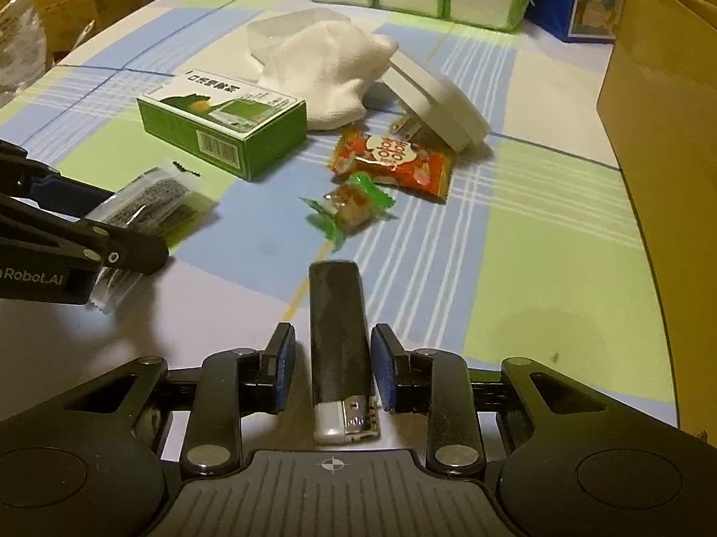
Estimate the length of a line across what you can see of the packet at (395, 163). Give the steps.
Actual span ≈ 6.9 cm
Edge pixels: (335, 150), (450, 175)
Apparent span = √((450 - 335)² + (175 - 150)²) = 118 px
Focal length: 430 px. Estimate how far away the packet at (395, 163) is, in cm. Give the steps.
Distance = focal length × actual span / apparent span = 430 × 6.9 / 118 = 25.1 cm
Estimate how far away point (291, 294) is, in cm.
19.1
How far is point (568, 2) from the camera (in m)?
0.37
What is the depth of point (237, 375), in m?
0.09
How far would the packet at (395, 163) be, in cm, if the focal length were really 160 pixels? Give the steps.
Distance = focal length × actual span / apparent span = 160 × 6.9 / 118 = 9.4 cm
